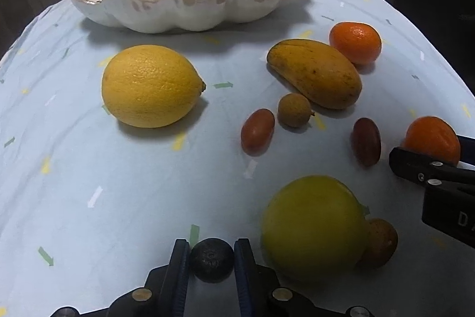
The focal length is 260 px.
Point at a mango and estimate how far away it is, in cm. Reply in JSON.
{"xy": [314, 72], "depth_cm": 14.5}
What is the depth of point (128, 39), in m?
0.215
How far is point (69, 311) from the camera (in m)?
0.066
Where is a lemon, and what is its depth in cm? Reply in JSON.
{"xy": [150, 91], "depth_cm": 13.0}
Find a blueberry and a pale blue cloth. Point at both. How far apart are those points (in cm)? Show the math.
Blueberry: pixel (211, 259), depth ≈ 11.4 cm
Pale blue cloth: pixel (56, 165), depth ≈ 15.6 cm
Gap across the image ≈ 11.9 cm
Depth gap = 15.6 - 11.4 = 4.2 cm
Distance = √(gap across the image² + depth gap²) = √(11.9² + 4.2²) = 12.6 cm
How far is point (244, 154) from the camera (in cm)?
15.1
